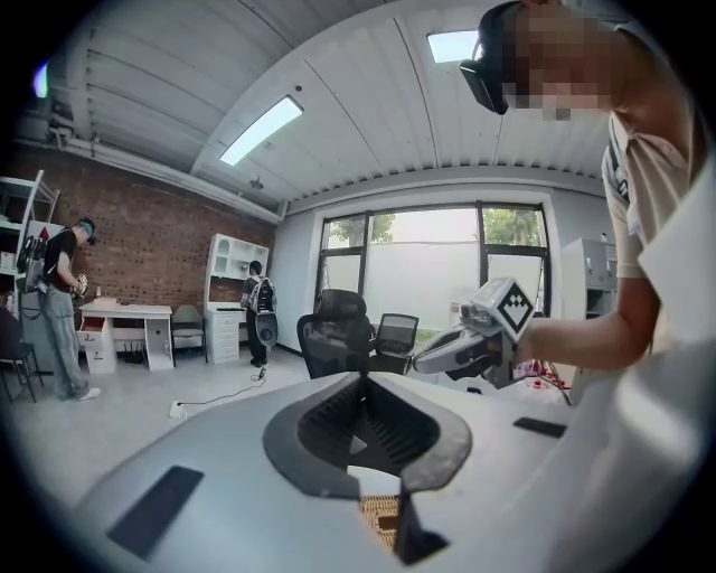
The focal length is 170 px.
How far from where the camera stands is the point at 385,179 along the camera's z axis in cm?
219.0

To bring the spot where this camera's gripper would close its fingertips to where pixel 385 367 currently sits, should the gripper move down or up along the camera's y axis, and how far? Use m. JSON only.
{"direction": "down", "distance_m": 0.791}

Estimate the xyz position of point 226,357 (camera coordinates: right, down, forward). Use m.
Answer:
(-1.976, 1.058, 2.006)

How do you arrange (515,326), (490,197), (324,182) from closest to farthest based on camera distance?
(515,326), (490,197), (324,182)

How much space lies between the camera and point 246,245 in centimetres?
261.2

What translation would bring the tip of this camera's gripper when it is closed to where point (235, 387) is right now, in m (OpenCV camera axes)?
(-1.403, 1.088, 1.358)

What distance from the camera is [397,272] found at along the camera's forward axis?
2.500 metres

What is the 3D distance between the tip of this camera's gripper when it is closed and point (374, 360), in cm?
191.9

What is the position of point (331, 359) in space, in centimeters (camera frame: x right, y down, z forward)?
(-15.3, 40.0, 86.7)

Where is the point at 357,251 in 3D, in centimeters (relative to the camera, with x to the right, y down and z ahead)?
(-3.9, -59.6, 280.2)

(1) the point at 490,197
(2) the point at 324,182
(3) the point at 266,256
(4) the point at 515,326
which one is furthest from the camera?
(3) the point at 266,256

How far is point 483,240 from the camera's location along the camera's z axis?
190.5 centimetres

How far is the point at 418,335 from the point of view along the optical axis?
7.503 feet

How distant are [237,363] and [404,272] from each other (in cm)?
284.2

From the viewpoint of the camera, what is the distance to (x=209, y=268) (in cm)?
210.2

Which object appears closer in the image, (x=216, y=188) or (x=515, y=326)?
(x=515, y=326)

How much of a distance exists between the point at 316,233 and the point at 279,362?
2.285 m

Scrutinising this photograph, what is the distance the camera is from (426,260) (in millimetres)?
2314

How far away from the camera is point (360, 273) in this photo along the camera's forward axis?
2718 mm

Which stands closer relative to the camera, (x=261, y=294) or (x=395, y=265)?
(x=261, y=294)

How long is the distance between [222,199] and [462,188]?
143.81 inches

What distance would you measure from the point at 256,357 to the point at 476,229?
360.0 cm

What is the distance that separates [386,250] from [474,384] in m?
2.174

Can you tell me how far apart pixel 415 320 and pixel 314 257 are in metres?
2.024

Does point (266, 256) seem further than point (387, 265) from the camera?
Yes

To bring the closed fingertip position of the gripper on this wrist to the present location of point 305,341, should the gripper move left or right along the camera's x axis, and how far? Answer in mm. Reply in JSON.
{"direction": "left", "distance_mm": 270}

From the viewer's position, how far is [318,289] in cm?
305.3
